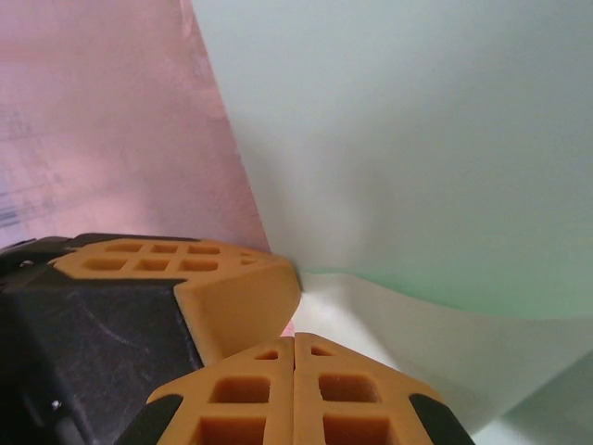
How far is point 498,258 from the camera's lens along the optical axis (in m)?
0.071

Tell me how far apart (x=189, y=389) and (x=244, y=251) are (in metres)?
0.057

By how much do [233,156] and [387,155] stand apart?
56 millimetres

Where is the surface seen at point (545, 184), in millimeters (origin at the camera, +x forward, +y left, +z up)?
(62, -43, 6)

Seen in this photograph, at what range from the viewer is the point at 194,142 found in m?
0.132

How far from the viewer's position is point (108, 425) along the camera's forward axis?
0.087 m

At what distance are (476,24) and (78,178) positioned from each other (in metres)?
0.253

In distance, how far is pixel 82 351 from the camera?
0.268ft

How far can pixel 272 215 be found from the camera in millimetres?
114

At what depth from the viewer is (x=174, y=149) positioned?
14.3cm

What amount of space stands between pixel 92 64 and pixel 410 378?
0.611ft

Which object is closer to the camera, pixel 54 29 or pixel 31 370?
pixel 31 370

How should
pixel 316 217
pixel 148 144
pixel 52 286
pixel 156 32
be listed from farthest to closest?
pixel 148 144 > pixel 156 32 > pixel 316 217 > pixel 52 286

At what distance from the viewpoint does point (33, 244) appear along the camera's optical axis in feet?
0.361

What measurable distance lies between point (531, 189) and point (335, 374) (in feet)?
0.162

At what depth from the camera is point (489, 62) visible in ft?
0.202

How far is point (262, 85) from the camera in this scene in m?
0.100

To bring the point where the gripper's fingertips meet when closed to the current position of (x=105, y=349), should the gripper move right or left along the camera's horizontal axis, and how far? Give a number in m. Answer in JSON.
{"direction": "left", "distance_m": 0.044}

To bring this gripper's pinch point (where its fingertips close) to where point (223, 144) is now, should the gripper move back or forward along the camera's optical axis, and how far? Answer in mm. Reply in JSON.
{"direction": "forward", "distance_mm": 26}

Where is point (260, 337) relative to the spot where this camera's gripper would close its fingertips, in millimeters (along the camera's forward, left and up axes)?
(4, 10, 2)

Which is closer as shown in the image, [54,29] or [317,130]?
[317,130]

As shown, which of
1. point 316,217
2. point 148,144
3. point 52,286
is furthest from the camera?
point 148,144

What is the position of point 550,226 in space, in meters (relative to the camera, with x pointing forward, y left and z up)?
(0.063, -0.045, -0.001)

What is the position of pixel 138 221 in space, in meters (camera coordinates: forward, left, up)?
(0.193, 0.083, 0.000)

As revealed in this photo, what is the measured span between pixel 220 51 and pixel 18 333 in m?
0.088

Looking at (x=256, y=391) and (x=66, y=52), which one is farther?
(x=66, y=52)

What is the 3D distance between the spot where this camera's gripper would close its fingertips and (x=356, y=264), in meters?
0.027
